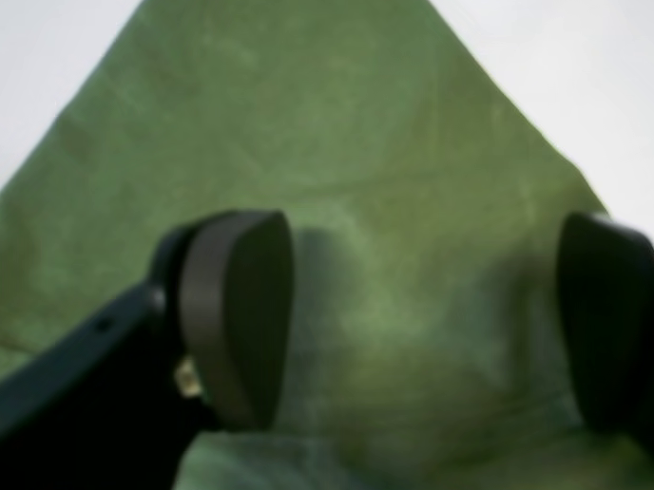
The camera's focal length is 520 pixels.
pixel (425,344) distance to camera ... 122 mm
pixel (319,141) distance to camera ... 145 mm
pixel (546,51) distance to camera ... 125 mm
